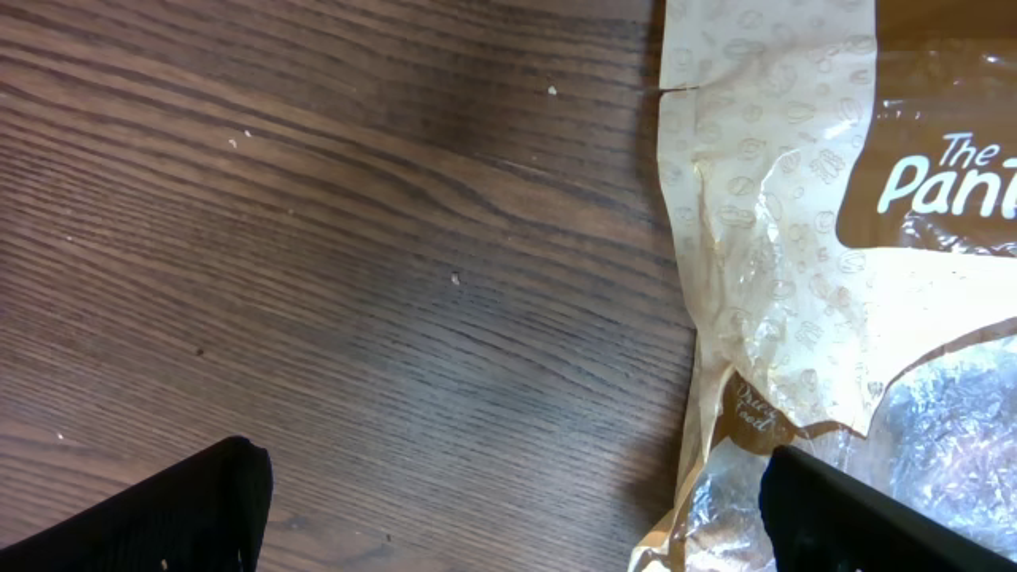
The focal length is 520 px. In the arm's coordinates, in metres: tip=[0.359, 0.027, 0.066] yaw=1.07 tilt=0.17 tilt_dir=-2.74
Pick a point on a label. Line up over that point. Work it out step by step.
Label: at (930, 197)
Spot straight below the gripper: (539, 314)
Error right in the image ≈ 0.089 m
Error up in the image ≈ 0.045 m
Image right, in the arm's axes = (cos(yaw), sin(yaw)) = (cos(1.07), sin(1.07)) = (0.480, 0.877)
Image up, in the arm's axes = (-sin(yaw), cos(yaw)) = (-0.877, 0.480)
Move = error right × image right + error up × image up = 0.089 × (0.480, 0.877) + 0.045 × (-0.877, 0.480) = (0.003, 0.100) m
Target = tip + move = (0.359, 0.027) + (0.003, 0.100) = (0.362, 0.127) m
Length of the move = √(0.003² + 0.100²) = 0.100 m
Lined up before the move (within 0.02 m)? 0.100 ≥ 0.02, so no
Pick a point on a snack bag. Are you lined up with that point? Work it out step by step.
Snack bag: at (838, 145)
Spot straight below the gripper: (539, 314)
Error right in the image ≈ 0.066 m
Error up in the image ≈ 0.056 m
Image right, in the arm's axes = (cos(yaw), sin(yaw)) = (cos(1.07), sin(1.07)) = (0.480, 0.877)
Image up, in the arm's axes = (-sin(yaw), cos(yaw)) = (-0.877, 0.480)
Move = error right × image right + error up × image up = 0.066 × (0.480, 0.877) + 0.056 × (-0.877, 0.480) = (-0.017, 0.085) m
Target = tip + move = (0.359, 0.027) + (-0.017, 0.085) = (0.342, 0.112) m
Length of the move = √((-0.017)² + 0.085²) = 0.087 m
Lined up (within 0.02 m)? 0.087 ≥ 0.02, so no
